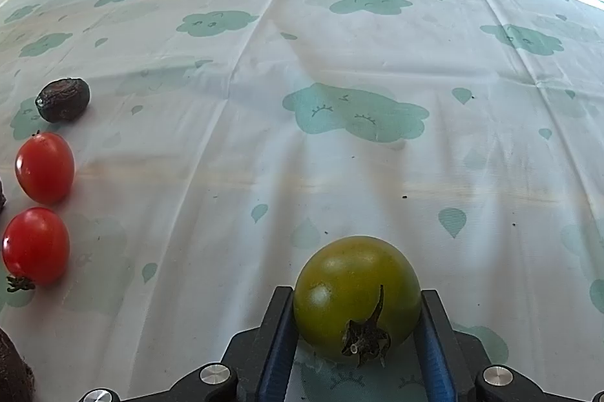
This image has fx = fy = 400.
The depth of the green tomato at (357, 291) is 9.9cm.
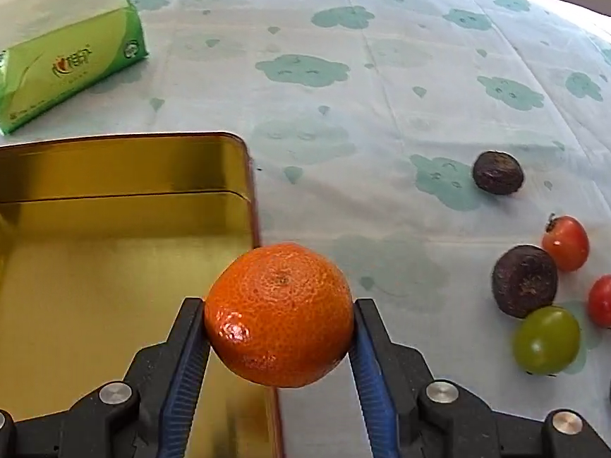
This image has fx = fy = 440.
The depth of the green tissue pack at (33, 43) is 25.3cm.
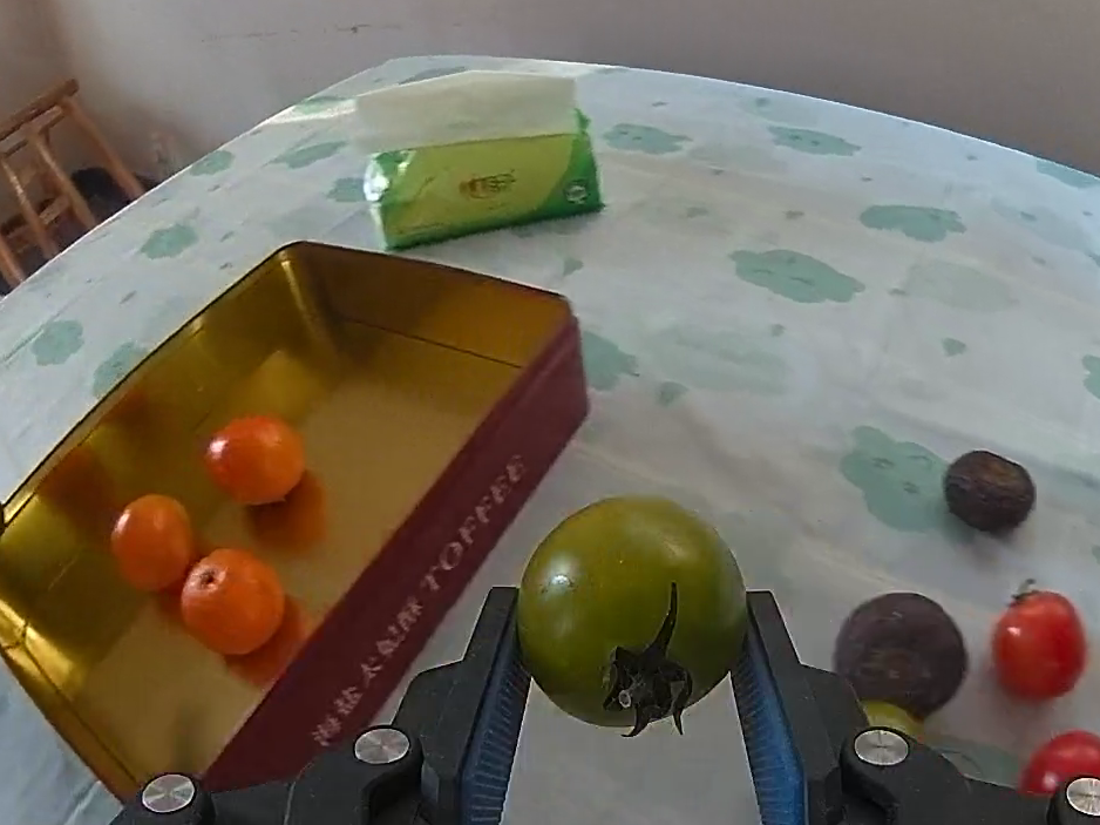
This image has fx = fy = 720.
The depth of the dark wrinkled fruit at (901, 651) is 19.0cm.
